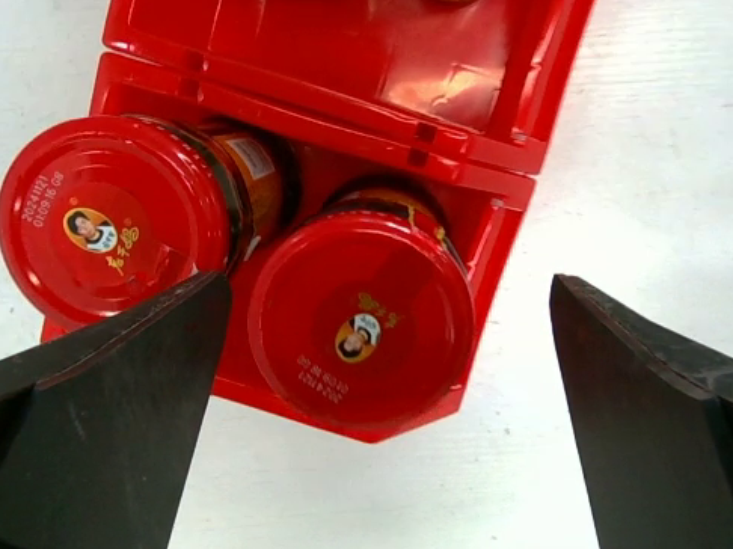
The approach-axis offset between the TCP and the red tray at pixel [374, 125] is 8.4 centimeters.
